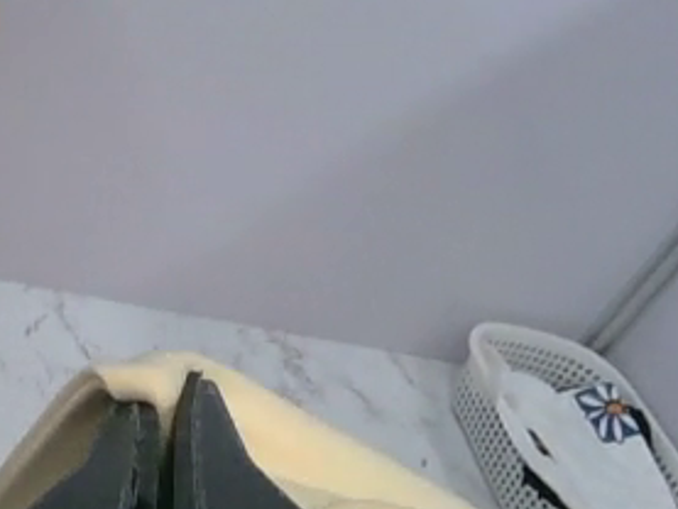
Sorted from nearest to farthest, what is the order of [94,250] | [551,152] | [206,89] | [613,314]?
[206,89], [94,250], [551,152], [613,314]

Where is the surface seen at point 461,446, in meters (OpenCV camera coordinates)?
(0.134, 0.217, 1.112)

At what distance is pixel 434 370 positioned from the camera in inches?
47.43

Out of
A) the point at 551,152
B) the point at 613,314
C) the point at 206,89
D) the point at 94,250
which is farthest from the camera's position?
the point at 613,314

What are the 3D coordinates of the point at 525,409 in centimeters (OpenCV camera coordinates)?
(20.4, 17.5, 112.0)

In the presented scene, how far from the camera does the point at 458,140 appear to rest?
1011 mm

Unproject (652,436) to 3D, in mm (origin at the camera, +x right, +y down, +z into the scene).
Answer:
(354, 211, 1169)

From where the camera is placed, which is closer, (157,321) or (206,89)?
(206,89)

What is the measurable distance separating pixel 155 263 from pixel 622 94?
508 mm

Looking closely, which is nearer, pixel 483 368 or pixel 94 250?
pixel 94 250

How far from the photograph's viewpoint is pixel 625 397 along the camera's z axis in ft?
3.947

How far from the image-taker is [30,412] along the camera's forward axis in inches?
32.98

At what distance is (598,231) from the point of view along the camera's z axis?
3.807 ft

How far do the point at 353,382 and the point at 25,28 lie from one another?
54.3 centimetres

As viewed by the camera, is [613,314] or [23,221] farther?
[613,314]

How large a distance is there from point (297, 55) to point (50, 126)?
23.6 cm

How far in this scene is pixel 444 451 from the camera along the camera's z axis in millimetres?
1088

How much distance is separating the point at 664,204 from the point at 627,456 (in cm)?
28.9

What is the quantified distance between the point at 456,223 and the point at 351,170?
0.155 m

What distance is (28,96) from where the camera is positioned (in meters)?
0.831

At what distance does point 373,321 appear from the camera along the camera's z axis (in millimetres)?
1151

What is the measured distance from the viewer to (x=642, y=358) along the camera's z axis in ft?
4.031

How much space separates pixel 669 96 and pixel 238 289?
49.0cm
